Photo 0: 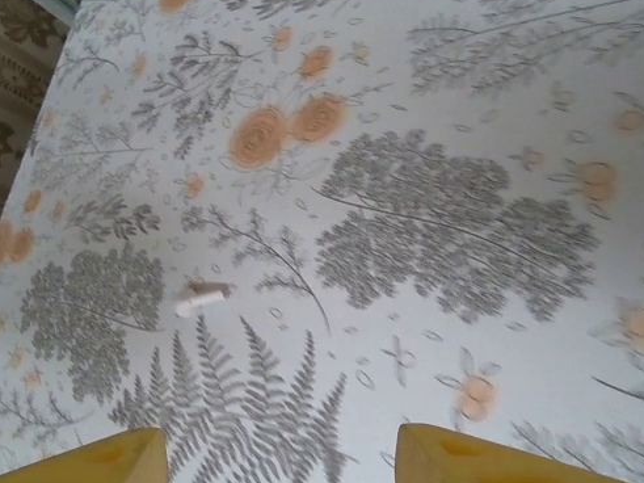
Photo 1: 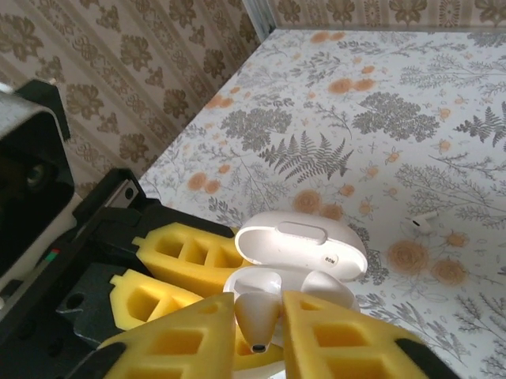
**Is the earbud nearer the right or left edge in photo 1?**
Right

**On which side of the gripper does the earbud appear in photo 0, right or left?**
Left

